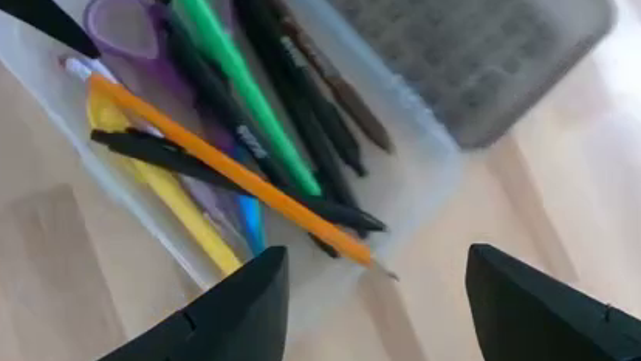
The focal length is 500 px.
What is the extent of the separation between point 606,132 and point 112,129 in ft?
0.916

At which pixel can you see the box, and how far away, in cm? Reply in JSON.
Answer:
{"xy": [342, 177], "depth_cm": 26.4}

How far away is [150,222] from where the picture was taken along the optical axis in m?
0.255

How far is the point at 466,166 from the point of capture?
11.13 inches

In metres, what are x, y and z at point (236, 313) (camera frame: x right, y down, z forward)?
(-0.012, 0.019, 0.073)

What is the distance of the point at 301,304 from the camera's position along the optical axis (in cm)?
25.6

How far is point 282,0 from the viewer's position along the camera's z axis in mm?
279

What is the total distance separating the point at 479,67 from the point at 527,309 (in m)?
0.237

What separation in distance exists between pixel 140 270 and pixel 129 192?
0.128 ft

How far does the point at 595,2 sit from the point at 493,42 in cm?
8.4

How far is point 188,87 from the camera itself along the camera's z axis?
0.265m

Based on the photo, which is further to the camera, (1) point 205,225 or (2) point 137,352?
(1) point 205,225

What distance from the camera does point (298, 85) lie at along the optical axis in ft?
0.885

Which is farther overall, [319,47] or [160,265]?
[319,47]

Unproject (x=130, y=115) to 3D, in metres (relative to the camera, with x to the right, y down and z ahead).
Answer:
(-0.091, -0.031, 0.248)

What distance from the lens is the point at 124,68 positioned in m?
0.266

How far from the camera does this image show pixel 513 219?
0.281 meters

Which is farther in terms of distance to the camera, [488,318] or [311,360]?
[311,360]
